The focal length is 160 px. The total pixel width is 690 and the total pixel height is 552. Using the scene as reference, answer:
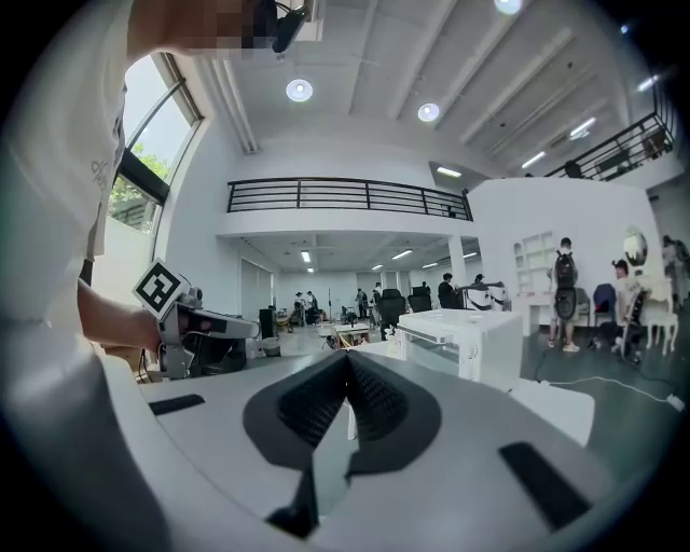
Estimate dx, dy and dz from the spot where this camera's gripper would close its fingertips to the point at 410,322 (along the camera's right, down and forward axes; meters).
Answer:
(0.266, 0.151, 0.520)

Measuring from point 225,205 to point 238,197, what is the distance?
0.322m

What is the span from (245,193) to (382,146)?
3.738 metres

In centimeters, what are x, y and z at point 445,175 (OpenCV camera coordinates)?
(388.5, -385.6, 525.6)

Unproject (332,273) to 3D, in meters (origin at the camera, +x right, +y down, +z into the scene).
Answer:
(-0.611, 0.010, 6.854)

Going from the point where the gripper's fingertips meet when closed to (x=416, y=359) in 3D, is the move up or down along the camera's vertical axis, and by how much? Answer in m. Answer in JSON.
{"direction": "down", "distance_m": 0.341}

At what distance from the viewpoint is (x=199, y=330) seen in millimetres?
174

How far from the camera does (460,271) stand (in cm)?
334.8

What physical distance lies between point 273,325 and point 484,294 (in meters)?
5.458

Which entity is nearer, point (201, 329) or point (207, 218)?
point (201, 329)

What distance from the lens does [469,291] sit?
2.676 meters

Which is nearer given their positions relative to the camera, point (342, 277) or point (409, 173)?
point (409, 173)

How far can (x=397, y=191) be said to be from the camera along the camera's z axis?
3.627m

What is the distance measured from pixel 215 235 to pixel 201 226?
0.449 metres

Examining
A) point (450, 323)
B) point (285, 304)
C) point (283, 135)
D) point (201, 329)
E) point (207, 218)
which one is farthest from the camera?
point (285, 304)

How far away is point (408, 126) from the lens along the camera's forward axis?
3903mm

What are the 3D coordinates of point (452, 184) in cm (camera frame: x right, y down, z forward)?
(419.4, -351.9, 535.5)

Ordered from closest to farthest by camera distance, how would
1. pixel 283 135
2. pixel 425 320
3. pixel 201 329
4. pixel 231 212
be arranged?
1. pixel 201 329
2. pixel 425 320
3. pixel 231 212
4. pixel 283 135

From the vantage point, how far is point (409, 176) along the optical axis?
3.878m

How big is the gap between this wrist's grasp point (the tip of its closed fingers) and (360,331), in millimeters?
2900

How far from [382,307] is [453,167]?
17.989ft

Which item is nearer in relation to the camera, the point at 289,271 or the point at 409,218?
the point at 409,218

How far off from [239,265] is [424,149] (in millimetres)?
6156

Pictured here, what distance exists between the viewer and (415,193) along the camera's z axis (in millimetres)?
3707

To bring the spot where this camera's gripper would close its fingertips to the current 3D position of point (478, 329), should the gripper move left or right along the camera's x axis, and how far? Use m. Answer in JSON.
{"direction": "right", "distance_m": 0.330}

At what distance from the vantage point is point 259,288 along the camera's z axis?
5128 mm

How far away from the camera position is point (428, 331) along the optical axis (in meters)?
0.509
